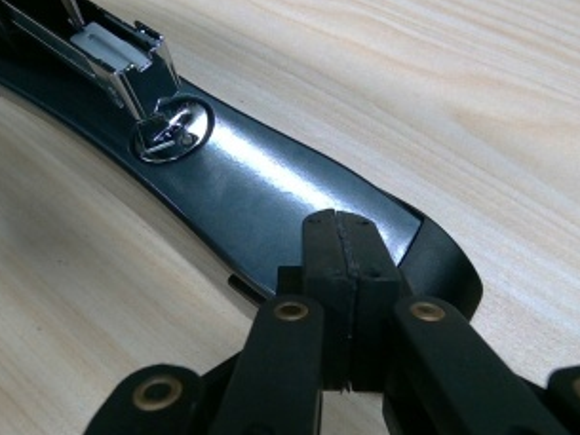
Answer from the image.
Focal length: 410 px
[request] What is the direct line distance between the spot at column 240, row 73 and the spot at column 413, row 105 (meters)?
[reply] 0.070m
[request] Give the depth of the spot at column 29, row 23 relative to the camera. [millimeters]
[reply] 134mm
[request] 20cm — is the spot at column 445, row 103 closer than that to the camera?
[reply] yes
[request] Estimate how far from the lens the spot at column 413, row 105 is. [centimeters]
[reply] 15.7cm
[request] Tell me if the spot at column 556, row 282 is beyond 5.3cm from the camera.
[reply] yes
